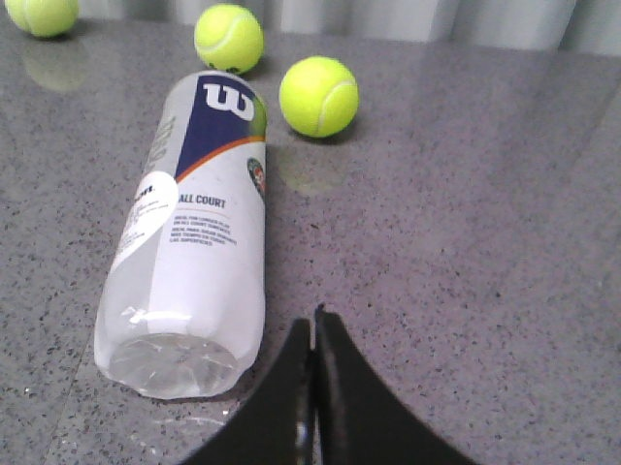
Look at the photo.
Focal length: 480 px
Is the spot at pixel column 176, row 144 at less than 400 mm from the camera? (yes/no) Yes.
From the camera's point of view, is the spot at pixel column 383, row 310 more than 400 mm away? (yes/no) No.
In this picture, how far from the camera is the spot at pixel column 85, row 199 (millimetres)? I'd say 334 mm.
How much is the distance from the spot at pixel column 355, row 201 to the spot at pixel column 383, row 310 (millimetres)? Straight line: 102 mm.
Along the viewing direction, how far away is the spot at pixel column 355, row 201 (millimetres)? I'd say 362 mm.
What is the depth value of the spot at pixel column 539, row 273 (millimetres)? 325 mm, roughly.
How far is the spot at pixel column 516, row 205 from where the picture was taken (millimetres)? The spot at pixel column 516, row 205 sits about 377 mm away.
